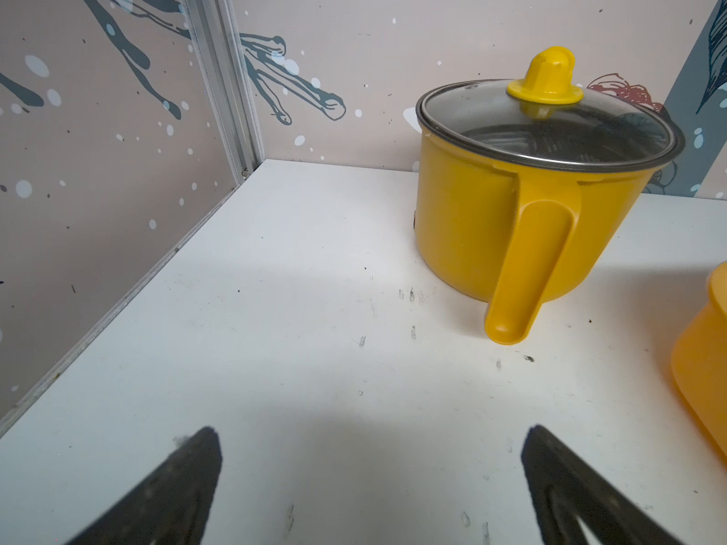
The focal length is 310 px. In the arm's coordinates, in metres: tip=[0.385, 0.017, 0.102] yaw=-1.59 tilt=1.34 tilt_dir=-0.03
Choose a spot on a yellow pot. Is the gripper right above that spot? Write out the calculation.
Yellow pot: at (518, 218)
Spot straight below the gripper: (369, 520)
Gap right in the image ≈ 0.075 m
Gap up in the image ≈ 0.091 m
Image right, in the arm's axes = (cos(yaw), sin(yaw)) = (cos(-1.59), sin(-1.59)) = (-0.019, -1.000)
Image up, in the arm's axes = (-sin(yaw), cos(yaw)) = (1.000, -0.019)
Move = gap right · image right + gap up · image up = 0.075 · (-0.019, -1.000) + 0.091 · (1.000, -0.019) = (0.090, -0.077) m
Goal = tip + move = (0.385, 0.017) + (0.090, -0.077) = (0.475, -0.060) m
Length of the move = √(0.090² + (-0.077)²) = 0.118 m
Lined up (within 0.02 m)? 0.118 ≥ 0.02, so no
